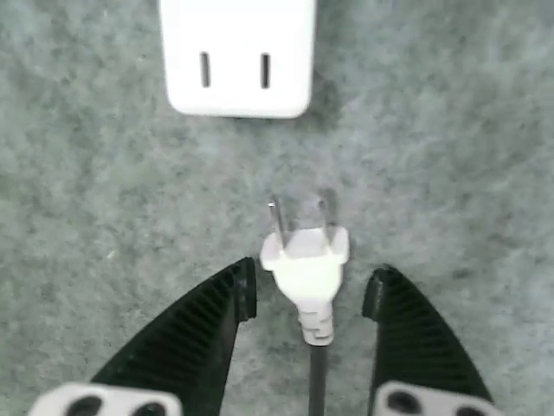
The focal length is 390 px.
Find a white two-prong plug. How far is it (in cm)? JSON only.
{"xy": [305, 259], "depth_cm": 10.8}
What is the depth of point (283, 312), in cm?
12.5
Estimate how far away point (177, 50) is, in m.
0.074
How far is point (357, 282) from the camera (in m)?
0.117
